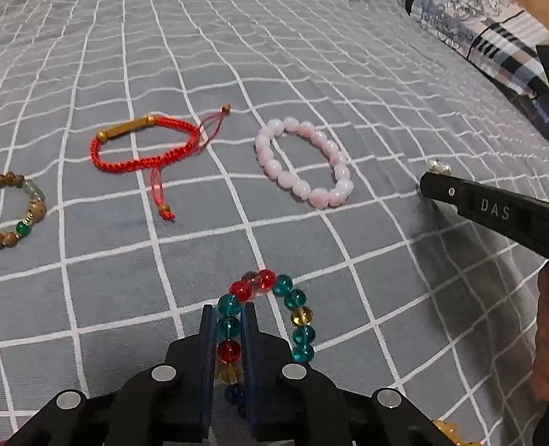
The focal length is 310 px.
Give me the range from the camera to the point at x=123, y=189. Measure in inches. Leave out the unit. 6.2
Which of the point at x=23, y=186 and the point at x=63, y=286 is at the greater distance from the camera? point at x=23, y=186
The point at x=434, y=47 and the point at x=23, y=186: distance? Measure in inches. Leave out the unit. 33.3
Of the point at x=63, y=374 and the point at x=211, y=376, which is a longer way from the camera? point at x=63, y=374
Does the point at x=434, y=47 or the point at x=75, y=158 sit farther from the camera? point at x=434, y=47
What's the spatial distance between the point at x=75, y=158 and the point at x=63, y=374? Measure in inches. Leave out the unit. 5.2
